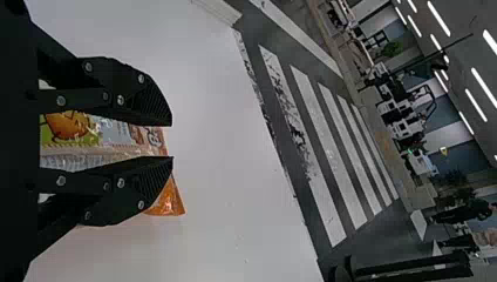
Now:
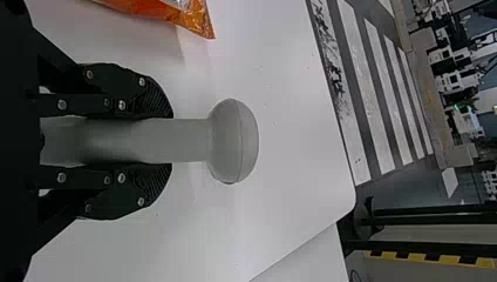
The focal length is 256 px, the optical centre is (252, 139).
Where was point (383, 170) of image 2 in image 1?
[356, 225]
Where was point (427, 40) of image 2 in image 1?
[374, 96]
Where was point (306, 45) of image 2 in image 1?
[269, 162]
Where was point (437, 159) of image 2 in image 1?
[403, 202]
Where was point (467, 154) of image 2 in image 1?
[427, 195]
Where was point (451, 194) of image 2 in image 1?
[423, 236]
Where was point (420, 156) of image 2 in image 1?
[387, 204]
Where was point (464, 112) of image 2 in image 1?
[417, 155]
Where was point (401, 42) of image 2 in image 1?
[352, 99]
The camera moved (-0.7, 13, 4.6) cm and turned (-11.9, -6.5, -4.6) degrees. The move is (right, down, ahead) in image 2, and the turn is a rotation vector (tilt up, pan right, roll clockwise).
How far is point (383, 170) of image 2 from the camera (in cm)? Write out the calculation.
In image 1: (356, 225)
Lens distortion: small
Corrected for the turn = (356, 225) rotated by (11.9, 6.5, 4.6) degrees = (380, 181)
Shift in y = 181 - 170 = 11 px
Pixels from centre = 181 - 139 = 42 px
Depth = (focal length · move down - pixels from centre · move ahead) / shift = (256 · 13 - 42 · 4.6) / 11 = (3328 - 193.2) / 11 = 3134.8 / 11 = 285.0 cm
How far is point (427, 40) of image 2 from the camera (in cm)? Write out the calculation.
In image 1: (374, 96)
Lens distortion: small
Corrected for the turn = (374, 96) rotated by (11.9, 6.5, 4.6) degrees = (426, 46)
Shift in y = 46 - 40 = 6 px, too small to triangulate
Depth by eye ≈ 551.6 cm
